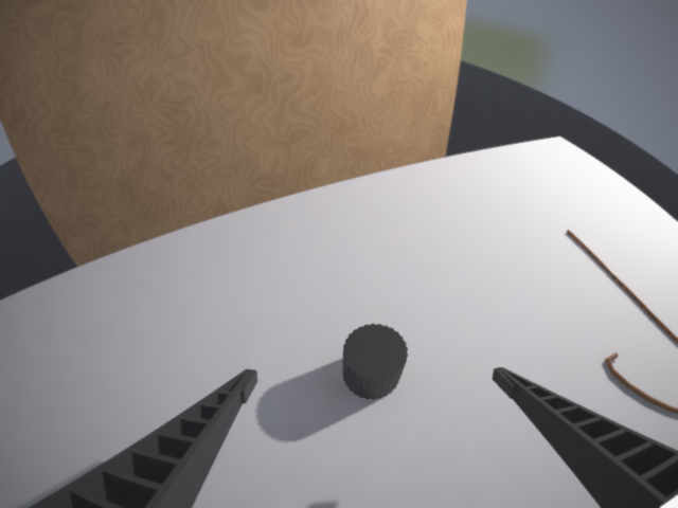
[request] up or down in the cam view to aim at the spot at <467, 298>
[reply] up
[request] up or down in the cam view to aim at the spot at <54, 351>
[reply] down
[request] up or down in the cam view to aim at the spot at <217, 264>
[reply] up
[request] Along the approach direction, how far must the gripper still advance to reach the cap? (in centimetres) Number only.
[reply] 3.0
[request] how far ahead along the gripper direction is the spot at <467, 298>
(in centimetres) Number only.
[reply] 9.7
